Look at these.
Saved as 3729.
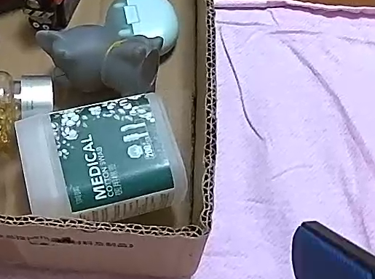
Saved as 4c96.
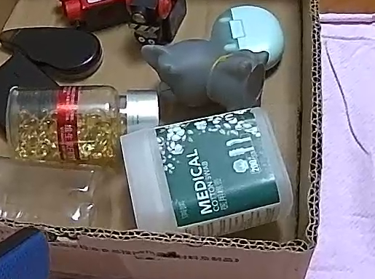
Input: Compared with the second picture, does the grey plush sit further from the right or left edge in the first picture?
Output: right
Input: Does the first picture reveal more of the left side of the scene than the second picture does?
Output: no
